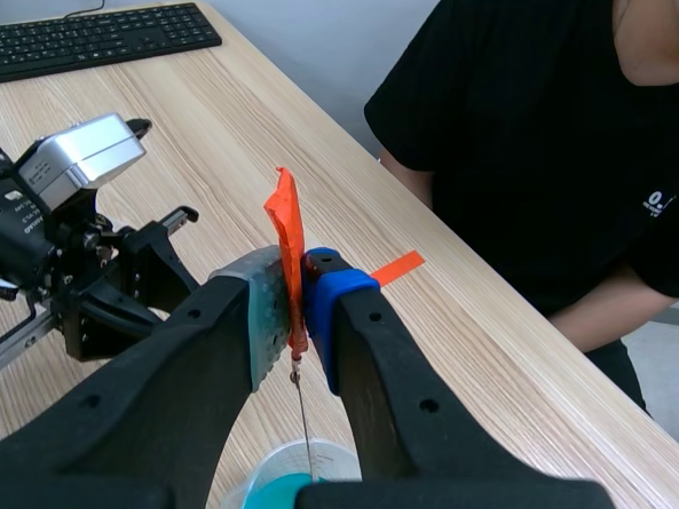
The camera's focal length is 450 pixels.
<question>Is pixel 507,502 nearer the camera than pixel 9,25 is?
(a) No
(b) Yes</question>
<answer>b</answer>
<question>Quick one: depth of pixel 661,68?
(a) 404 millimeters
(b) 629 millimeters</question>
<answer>a</answer>
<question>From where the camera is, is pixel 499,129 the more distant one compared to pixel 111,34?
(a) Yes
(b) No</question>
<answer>b</answer>
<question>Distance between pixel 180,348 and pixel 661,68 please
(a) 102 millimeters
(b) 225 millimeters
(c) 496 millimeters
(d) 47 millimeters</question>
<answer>c</answer>
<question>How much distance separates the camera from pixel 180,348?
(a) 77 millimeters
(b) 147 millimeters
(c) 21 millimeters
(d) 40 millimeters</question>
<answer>a</answer>
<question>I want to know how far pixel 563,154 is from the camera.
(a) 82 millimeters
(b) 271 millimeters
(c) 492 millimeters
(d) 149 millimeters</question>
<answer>c</answer>
